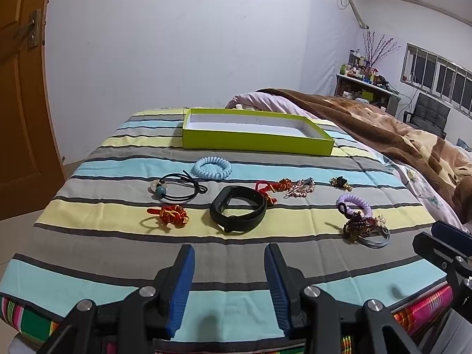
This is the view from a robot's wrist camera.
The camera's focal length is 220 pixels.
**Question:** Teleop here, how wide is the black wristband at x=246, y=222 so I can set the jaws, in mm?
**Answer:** 53 mm

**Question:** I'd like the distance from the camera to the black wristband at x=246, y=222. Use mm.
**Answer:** 210 mm

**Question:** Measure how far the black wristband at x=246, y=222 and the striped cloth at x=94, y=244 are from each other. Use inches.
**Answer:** 5.9 in

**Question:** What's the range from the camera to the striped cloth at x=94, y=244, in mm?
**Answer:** 175 mm

